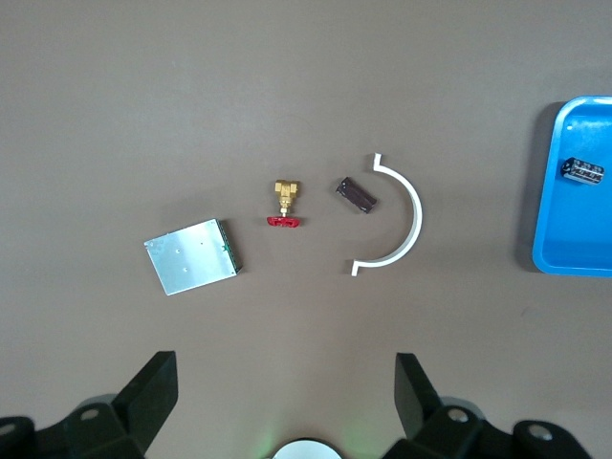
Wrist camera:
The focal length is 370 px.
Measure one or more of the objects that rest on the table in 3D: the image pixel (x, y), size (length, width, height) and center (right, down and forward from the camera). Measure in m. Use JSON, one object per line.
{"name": "white curved handle", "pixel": [416, 228], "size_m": [0.193, 0.092, 0.026], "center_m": [0.134, -0.017, 0.590]}

